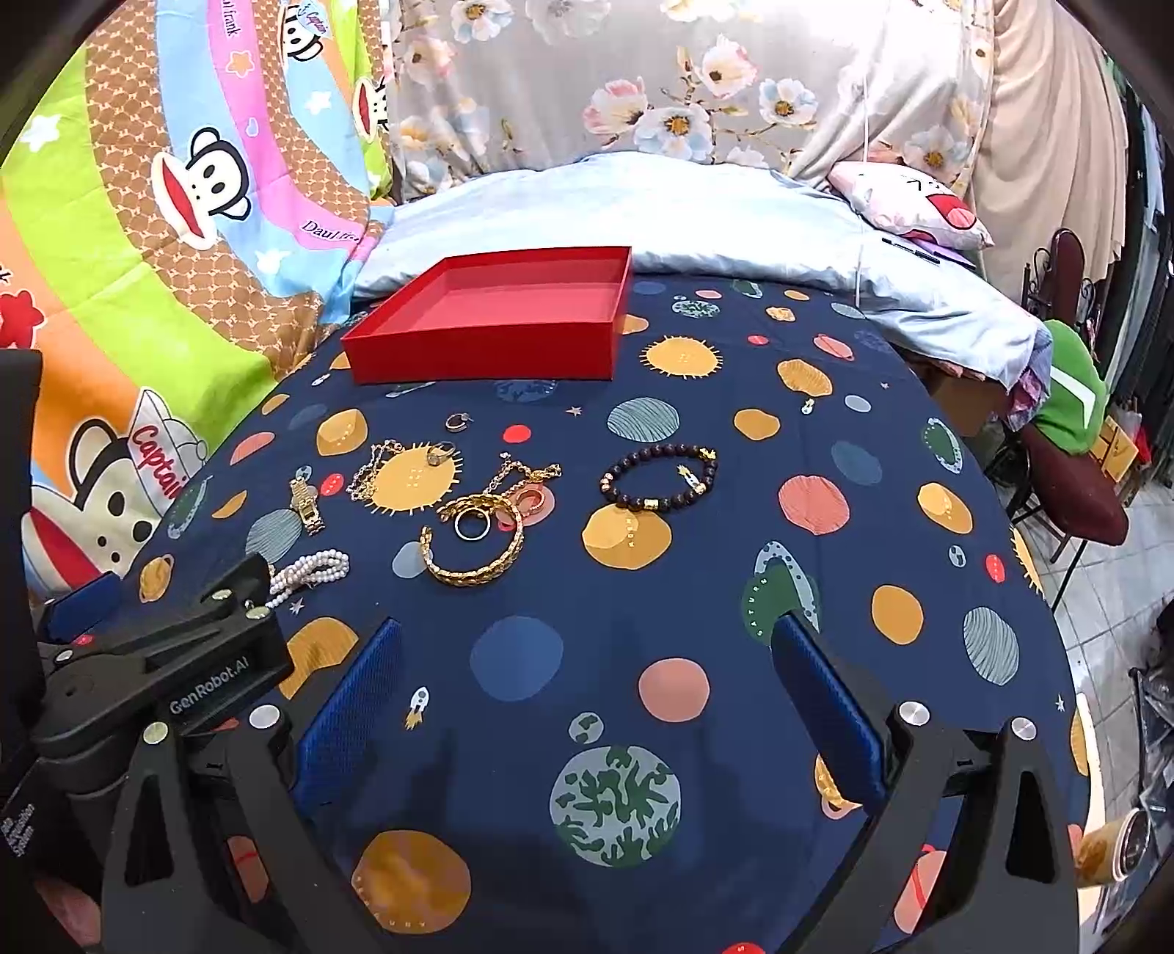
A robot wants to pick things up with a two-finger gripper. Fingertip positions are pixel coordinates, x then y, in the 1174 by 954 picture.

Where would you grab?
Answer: [[300, 444], [383, 407]]

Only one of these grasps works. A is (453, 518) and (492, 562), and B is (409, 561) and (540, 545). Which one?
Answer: B

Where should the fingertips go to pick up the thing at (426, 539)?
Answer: [[407, 564], [539, 514]]

